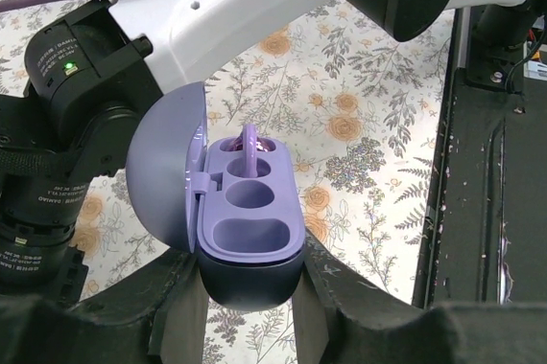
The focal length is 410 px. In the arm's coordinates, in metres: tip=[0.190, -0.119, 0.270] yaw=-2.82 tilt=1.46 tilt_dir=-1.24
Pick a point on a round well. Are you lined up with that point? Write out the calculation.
Round well: at (250, 195)
Spot straight below the gripper: (249, 233)
Offset right in the image ~ 0.003 m
Offset up in the image ~ -0.005 m (measured in the arm's xy plane; from this camera angle, the point appears above the landing spot)
Image right, in the arm's axes = (cos(yaw), sin(yaw)) = (cos(-2.82), sin(-2.82)) = (-0.949, -0.316)
Image up, in the arm's axes = (-sin(yaw), cos(yaw)) = (0.316, -0.949)
Move = offset right * image right + offset up * image up = 0.003 * (-0.949, -0.316) + (-0.005) * (0.316, -0.949) = (-0.004, 0.004) m
Target = tip + move = (0.190, -0.119) + (-0.004, 0.004) = (0.186, -0.115) m
Length of the move = sqrt((-0.004)**2 + 0.004**2) = 0.006 m
Lined up (within 0.02 m)? 0.006 < 0.02, so yes
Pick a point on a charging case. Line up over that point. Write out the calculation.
Charging case: at (250, 246)
Spot straight below the gripper: (249, 233)
Offset right in the image ~ 0.002 m
Offset up in the image ~ -0.023 m
Image right, in the arm's axes = (cos(yaw), sin(yaw)) = (cos(-2.82), sin(-2.82)) = (-0.949, -0.316)
Image up, in the arm's axes = (-sin(yaw), cos(yaw)) = (0.316, -0.949)
Move = offset right * image right + offset up * image up = 0.002 * (-0.949, -0.316) + (-0.023) * (0.316, -0.949) = (-0.009, 0.021) m
Target = tip + move = (0.190, -0.119) + (-0.009, 0.021) = (0.181, -0.098) m
Length of the move = sqrt((-0.009)**2 + 0.021**2) = 0.023 m
Already lined up (within 0.02 m)? 0.023 >= 0.02, so no
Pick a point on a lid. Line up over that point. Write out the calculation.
Lid: at (165, 178)
Spot straight below the gripper: (249, 233)
Offset right in the image ~ -0.017 m
Offset up in the image ~ -0.011 m (measured in the arm's xy plane; from this camera angle, the point appears above the landing spot)
Image right, in the arm's axes = (cos(yaw), sin(yaw)) = (cos(-2.82), sin(-2.82)) = (-0.949, -0.316)
Image up, in the arm's axes = (-sin(yaw), cos(yaw)) = (0.316, -0.949)
Move = offset right * image right + offset up * image up = -0.017 * (-0.949, -0.316) + (-0.011) * (0.316, -0.949) = (0.013, 0.016) m
Target = tip + move = (0.190, -0.119) + (0.013, 0.016) = (0.203, -0.103) m
Length of the move = sqrt(0.013**2 + 0.016**2) = 0.021 m
Already lined up (within 0.02 m)? 0.021 >= 0.02, so no
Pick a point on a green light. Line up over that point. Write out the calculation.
Green light: at (70, 66)
Spot straight below the gripper: (249, 233)
Offset right in the image ~ -0.101 m
Offset up in the image ~ 0.111 m
Image right, in the arm's axes = (cos(yaw), sin(yaw)) = (cos(-2.82), sin(-2.82)) = (-0.949, -0.316)
Image up, in the arm's axes = (-sin(yaw), cos(yaw)) = (0.316, -0.949)
Move = offset right * image right + offset up * image up = -0.101 * (-0.949, -0.316) + 0.111 * (0.316, -0.949) = (0.131, -0.073) m
Target = tip + move = (0.190, -0.119) + (0.131, -0.073) = (0.321, -0.192) m
Length of the move = sqrt(0.131**2 + (-0.073)**2) = 0.150 m
Already lined up (within 0.02 m)? 0.150 >= 0.02, so no
